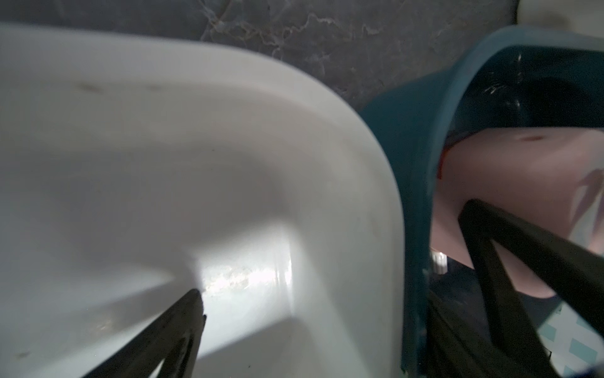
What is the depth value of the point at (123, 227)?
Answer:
It's 8.4 centimetres away.
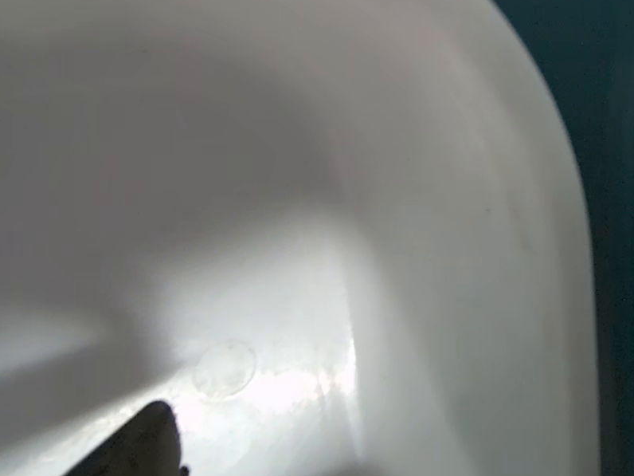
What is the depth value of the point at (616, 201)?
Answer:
It's 6.4 centimetres away.
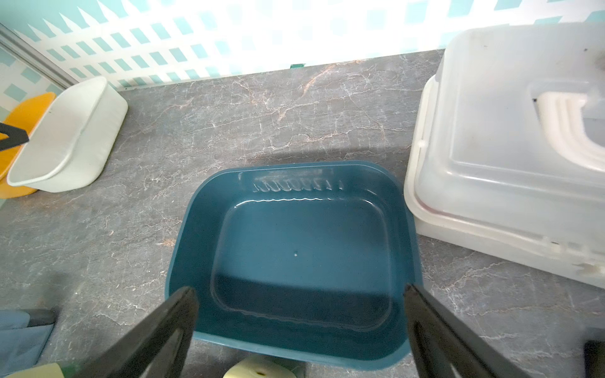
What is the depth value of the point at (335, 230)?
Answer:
It's 26.0 centimetres away.
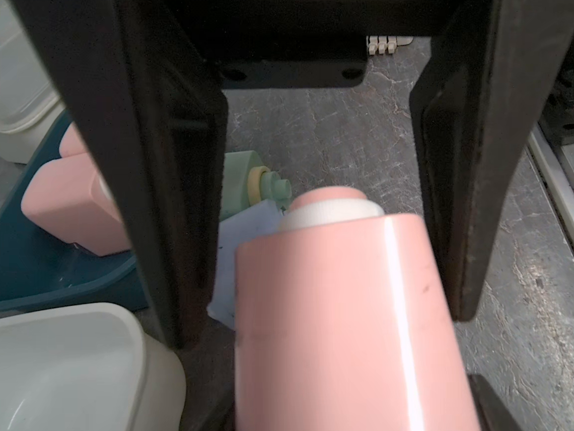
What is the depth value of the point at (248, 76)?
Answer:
It's 11.6 centimetres away.
